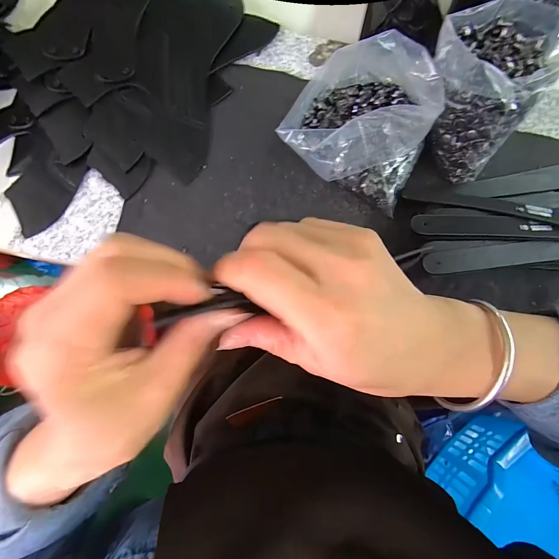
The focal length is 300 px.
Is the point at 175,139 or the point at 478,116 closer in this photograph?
the point at 478,116

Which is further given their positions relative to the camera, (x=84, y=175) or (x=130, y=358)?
(x=84, y=175)

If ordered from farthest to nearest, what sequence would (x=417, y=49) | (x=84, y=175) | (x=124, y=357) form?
(x=84, y=175) → (x=417, y=49) → (x=124, y=357)

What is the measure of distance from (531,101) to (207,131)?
0.924 ft

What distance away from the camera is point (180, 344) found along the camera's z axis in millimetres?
125

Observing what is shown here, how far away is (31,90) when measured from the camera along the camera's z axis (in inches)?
10.88

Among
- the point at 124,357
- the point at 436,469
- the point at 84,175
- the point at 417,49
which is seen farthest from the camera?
the point at 436,469

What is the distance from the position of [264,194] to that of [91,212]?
0.17 m

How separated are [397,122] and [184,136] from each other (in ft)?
0.65

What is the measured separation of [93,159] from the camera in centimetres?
28.1

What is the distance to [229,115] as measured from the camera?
0.30 meters

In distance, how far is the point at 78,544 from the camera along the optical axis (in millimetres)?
202

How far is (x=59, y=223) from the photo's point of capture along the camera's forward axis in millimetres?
278

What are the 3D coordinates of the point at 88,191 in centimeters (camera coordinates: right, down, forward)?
(-18.2, -8.4, 28.3)

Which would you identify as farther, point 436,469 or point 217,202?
point 436,469

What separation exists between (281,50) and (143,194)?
0.22 metres

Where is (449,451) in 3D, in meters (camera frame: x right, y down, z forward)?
(0.321, 0.326, 0.560)

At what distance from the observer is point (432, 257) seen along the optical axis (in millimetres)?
258

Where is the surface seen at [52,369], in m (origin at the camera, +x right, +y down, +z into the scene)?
(-0.075, 0.030, 0.098)

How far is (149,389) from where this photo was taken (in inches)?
4.69

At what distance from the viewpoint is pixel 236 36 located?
0.31 meters

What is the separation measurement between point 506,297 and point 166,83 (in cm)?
39.5

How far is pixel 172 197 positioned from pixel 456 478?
605 mm
